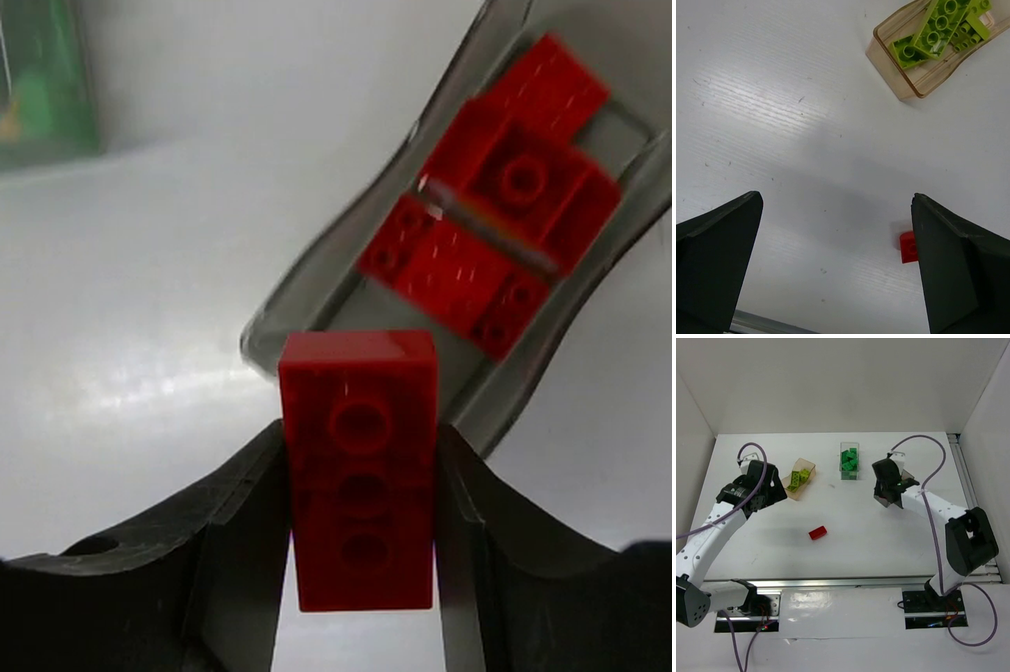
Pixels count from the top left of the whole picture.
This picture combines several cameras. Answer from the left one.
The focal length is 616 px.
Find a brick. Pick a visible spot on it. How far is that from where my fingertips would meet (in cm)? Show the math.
Where the fingertips would meet: at (362, 438), depth ≈ 14.9 cm
Brick: at (357, 459), depth ≈ 12.7 cm
Ahead = object depth − fingertip depth = 12.7 − 14.9 = -2.2 cm
Right of the fingertips ≈ 0.0 cm
Down from the fingertips ≈ 0.2 cm
Distance = √(ahead² + right² + down²) = √((-2.2)² + 0.0² + 0.2²) = 2.2 cm
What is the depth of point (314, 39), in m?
0.238
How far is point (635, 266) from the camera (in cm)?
23.6
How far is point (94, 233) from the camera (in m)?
0.247
